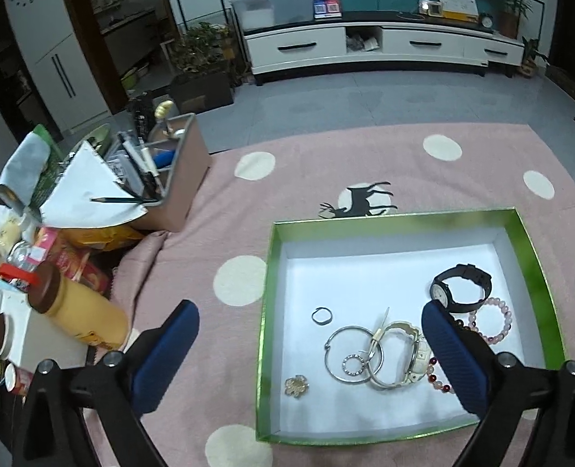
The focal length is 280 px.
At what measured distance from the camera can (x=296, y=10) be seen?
47.98 inches

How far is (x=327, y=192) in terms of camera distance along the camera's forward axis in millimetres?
388

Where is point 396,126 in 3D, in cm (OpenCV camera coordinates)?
(19.8, -19.5, 44.8)

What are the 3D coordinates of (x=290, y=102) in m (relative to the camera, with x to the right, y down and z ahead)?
(0.008, -0.729, 1.422)

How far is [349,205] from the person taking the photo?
14.46 inches

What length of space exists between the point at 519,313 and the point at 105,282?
56.0cm

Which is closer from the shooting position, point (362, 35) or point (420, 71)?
point (362, 35)

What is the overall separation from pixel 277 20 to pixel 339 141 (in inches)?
54.13

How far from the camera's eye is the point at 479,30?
1111mm

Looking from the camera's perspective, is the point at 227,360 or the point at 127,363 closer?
the point at 127,363

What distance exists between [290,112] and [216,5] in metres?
1.022

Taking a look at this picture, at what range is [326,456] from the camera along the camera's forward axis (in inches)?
7.78

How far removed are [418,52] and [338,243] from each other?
1747mm

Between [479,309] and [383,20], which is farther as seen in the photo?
[383,20]

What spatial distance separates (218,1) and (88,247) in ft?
6.066

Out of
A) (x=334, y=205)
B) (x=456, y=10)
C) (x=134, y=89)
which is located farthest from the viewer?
(x=134, y=89)

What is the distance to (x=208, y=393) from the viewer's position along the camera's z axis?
25.3 centimetres

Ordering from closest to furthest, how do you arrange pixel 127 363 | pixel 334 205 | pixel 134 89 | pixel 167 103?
1. pixel 127 363
2. pixel 167 103
3. pixel 334 205
4. pixel 134 89

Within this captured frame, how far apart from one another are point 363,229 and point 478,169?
0.269 m

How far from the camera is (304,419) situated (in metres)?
0.223

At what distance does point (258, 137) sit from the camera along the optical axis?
1266mm

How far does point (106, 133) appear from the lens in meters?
0.391

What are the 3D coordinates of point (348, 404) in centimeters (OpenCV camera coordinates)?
(5.6, 16.5, 22.4)
